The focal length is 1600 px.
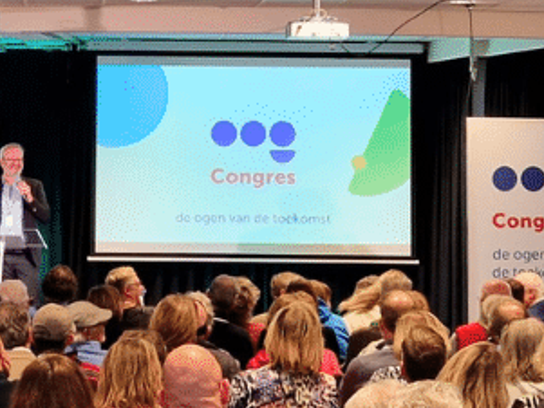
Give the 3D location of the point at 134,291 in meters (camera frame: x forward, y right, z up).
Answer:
(10.66, -0.91, -0.59)

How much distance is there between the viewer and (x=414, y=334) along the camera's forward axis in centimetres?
609

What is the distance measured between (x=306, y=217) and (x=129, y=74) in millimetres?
2389

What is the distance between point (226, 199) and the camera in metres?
16.8

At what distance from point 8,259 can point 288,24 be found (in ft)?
10.4

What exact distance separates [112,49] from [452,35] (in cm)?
382

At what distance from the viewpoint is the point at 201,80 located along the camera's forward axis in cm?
1678

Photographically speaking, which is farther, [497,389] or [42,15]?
[42,15]

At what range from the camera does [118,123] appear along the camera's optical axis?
1689 centimetres

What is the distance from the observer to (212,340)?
8.90 metres

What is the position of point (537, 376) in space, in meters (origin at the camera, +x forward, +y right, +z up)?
(6.46, 1.03, -0.68)

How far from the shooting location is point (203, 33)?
49.7 feet

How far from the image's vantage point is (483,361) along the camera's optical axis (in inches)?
204

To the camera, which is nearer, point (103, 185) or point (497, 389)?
point (497, 389)

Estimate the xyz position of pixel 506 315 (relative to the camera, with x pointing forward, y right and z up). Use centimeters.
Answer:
(790, 112, -53)

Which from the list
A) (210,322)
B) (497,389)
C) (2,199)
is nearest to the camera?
(497,389)

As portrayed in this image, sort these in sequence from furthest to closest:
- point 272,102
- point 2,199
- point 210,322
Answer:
point 272,102
point 2,199
point 210,322

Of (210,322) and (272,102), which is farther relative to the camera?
(272,102)

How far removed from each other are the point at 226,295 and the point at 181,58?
26.1 ft

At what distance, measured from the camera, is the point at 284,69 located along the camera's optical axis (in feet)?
54.8

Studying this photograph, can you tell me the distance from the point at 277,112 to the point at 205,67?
0.89 meters

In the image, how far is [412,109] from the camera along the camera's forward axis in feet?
57.3

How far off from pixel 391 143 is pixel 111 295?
797 cm
